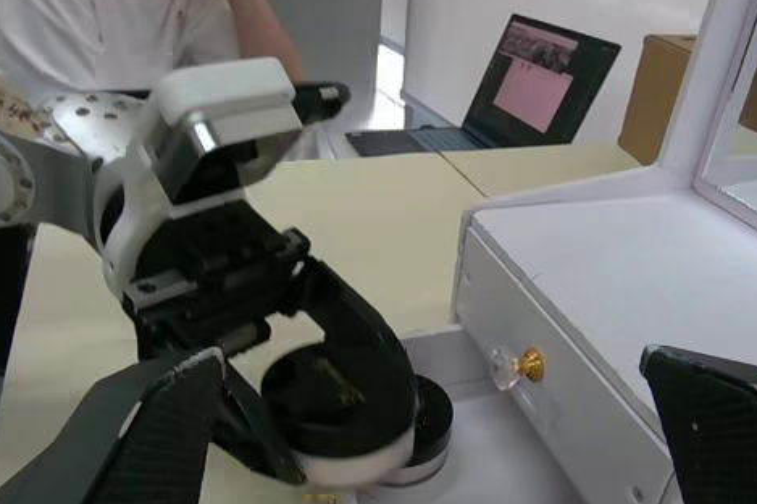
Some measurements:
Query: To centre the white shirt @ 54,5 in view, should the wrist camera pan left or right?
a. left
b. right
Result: a. left
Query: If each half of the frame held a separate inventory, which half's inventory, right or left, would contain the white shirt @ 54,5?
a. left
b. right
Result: a. left
